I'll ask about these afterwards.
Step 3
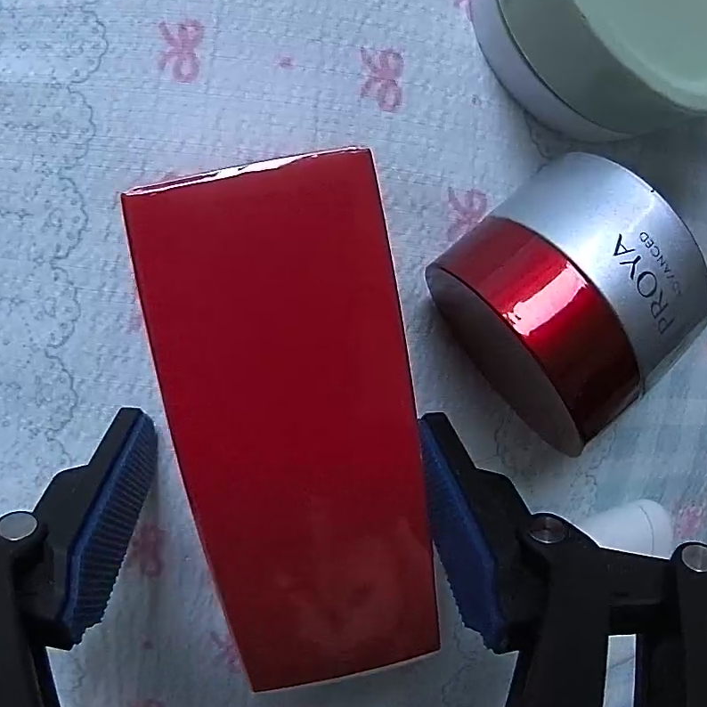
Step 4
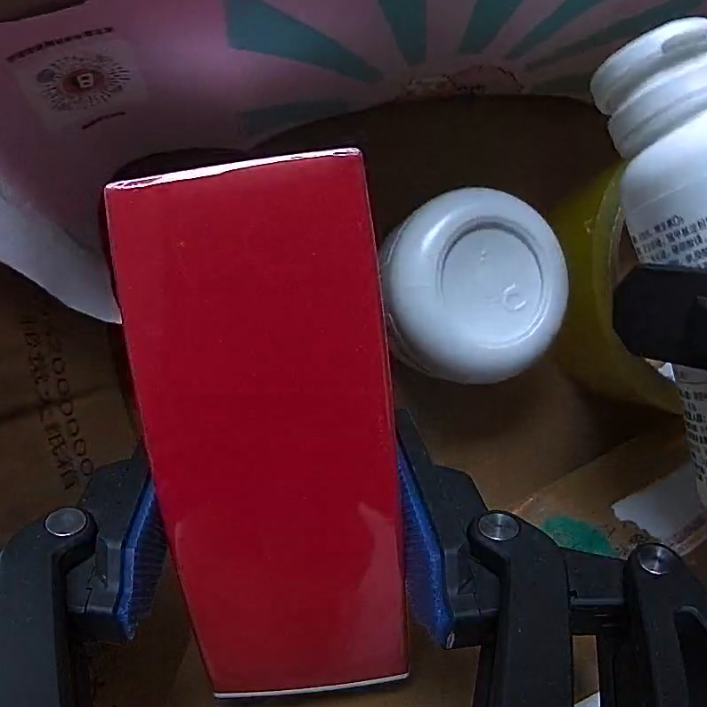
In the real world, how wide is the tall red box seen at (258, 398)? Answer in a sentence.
The tall red box seen at (258, 398) is approximately 1.6in in width.
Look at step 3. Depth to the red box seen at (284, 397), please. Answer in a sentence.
Seen from the camera, the red box seen at (284, 397) lies at a depth of 3.4in.
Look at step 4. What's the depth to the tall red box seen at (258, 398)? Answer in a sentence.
The camera's distance to the tall red box seen at (258, 398) comes out to 3.3in.
